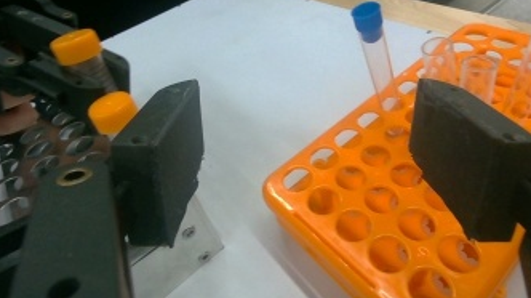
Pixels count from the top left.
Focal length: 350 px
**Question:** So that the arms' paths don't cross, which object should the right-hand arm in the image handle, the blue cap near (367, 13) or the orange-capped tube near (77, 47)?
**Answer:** the blue cap

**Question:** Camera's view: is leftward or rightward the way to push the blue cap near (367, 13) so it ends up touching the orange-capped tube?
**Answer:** leftward

